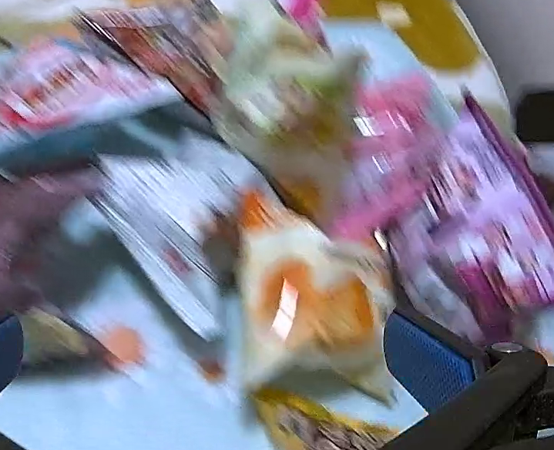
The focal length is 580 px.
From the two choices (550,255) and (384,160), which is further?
(384,160)

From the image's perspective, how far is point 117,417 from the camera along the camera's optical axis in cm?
28.3

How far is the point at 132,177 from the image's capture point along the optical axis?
281mm

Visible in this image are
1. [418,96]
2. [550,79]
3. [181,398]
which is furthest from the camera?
[550,79]

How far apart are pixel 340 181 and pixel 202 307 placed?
115mm

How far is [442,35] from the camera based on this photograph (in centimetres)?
80.6

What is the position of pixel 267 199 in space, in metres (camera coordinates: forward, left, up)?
(0.302, 0.005, 0.013)

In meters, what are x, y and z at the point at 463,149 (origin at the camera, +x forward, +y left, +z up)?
(0.311, -0.106, 0.041)

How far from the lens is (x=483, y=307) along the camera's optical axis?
279mm

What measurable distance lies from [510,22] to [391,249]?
0.857 metres

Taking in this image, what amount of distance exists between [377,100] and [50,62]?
0.676 feet

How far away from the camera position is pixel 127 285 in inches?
12.88

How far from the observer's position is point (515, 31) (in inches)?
38.67

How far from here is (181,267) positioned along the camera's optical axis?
0.269 m

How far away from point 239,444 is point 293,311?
84 mm

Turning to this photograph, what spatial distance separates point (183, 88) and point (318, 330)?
17.3 cm

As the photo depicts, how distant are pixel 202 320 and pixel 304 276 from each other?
5.2cm

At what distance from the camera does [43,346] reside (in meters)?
0.255

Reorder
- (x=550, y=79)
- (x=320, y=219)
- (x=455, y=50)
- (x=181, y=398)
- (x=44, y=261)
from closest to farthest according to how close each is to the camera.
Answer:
(x=44, y=261), (x=181, y=398), (x=320, y=219), (x=455, y=50), (x=550, y=79)

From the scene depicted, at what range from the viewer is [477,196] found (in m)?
0.293

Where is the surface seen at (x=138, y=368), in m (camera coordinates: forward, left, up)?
(0.301, 0.074, -0.079)

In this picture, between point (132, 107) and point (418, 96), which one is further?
point (418, 96)

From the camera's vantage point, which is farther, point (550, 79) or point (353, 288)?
point (550, 79)
